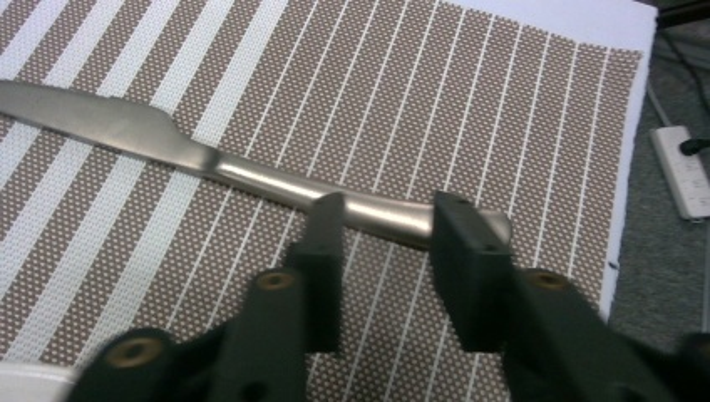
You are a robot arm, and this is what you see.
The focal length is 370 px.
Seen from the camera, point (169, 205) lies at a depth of 132 mm.
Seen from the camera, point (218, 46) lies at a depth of 152 mm.
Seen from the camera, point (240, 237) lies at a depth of 130 mm.
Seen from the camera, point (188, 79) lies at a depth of 147 mm.
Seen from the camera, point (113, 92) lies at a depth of 144 mm.
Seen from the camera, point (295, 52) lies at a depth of 152 mm.
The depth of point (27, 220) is 129 mm.
